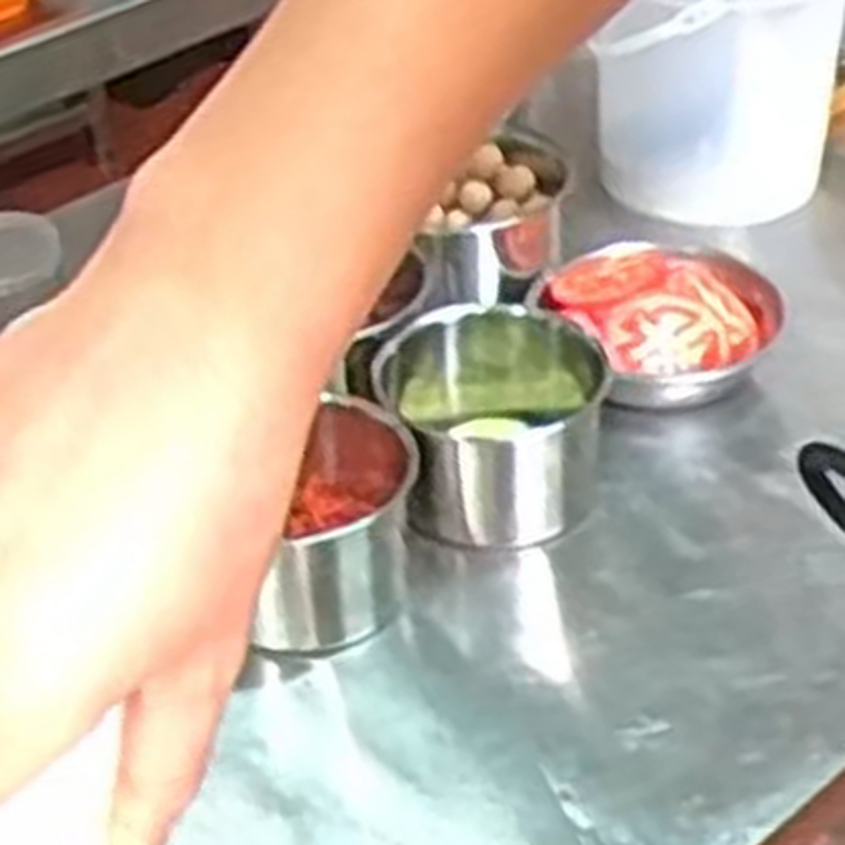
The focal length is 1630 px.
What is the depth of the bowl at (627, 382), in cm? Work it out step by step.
Endpoints: (525, 303), (784, 303)
Actual span ≈ 16.9 cm
Span in the image = 784 - 525 = 259 px
Distance = focal length × actual span / span in the image = 1630 × 16.9 / 259 = 106.4 cm
